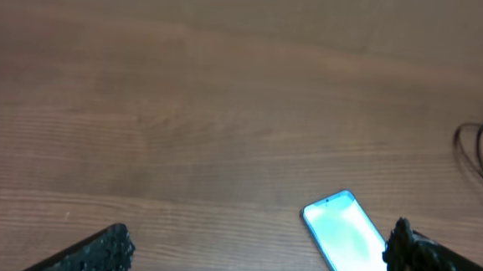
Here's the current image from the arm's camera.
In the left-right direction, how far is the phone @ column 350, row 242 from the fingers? 97mm to the right
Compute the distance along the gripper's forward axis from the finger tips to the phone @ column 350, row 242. 154mm
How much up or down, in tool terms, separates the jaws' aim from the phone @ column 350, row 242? 162mm down
